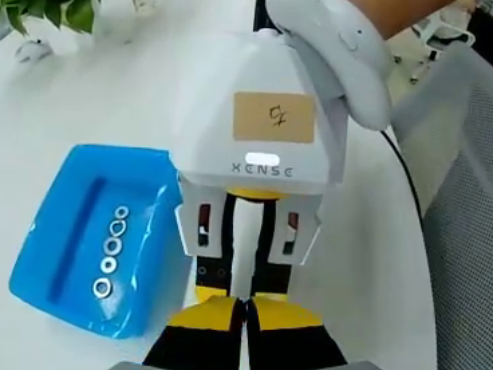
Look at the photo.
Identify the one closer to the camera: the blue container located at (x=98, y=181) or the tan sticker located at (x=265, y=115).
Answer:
the tan sticker
